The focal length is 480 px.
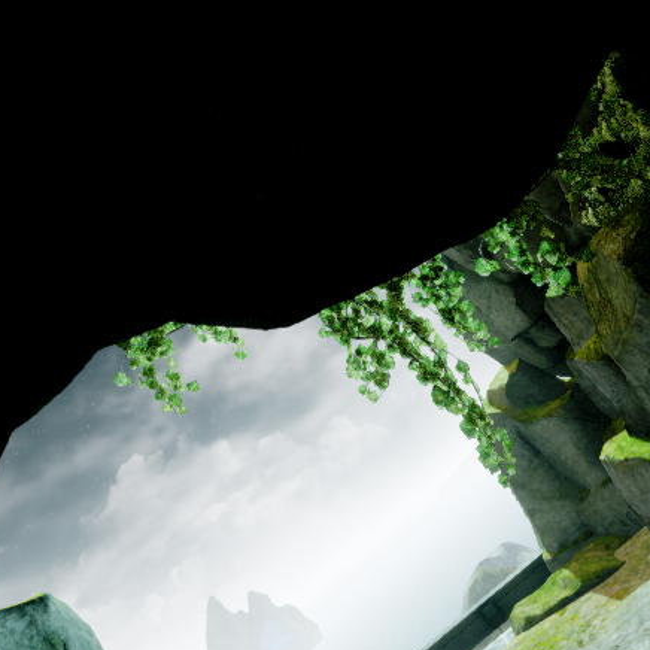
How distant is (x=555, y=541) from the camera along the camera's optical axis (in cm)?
1887

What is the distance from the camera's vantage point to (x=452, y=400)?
505 cm

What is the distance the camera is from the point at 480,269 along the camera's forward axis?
5605 millimetres

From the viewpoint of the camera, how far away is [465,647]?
2058cm

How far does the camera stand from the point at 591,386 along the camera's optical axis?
1861 cm

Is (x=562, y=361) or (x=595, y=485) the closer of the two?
(x=595, y=485)

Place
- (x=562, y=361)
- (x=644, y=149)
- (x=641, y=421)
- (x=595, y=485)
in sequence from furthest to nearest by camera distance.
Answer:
(x=562, y=361) → (x=595, y=485) → (x=641, y=421) → (x=644, y=149)

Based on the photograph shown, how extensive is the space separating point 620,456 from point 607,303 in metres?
2.04

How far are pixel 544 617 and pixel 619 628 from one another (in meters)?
3.95

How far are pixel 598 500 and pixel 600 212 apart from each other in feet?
48.9

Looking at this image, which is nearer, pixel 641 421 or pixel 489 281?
pixel 641 421

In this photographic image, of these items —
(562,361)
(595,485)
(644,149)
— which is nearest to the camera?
(644,149)

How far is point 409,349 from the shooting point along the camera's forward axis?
5.38 metres

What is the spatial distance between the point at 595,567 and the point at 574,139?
14.3 metres

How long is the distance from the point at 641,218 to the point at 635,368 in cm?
148

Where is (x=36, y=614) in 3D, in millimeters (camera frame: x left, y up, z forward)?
(1793, -1755, 2952)

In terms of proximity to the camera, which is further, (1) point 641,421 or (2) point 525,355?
(2) point 525,355

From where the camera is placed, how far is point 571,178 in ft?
17.1

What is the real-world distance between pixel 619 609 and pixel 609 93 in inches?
483

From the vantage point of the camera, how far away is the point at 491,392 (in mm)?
21642

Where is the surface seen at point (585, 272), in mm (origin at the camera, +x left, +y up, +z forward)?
(-2910, 673, 5809)

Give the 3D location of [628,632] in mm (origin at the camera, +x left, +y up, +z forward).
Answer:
(-6251, -6328, 11762)

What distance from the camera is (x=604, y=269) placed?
5.36 metres
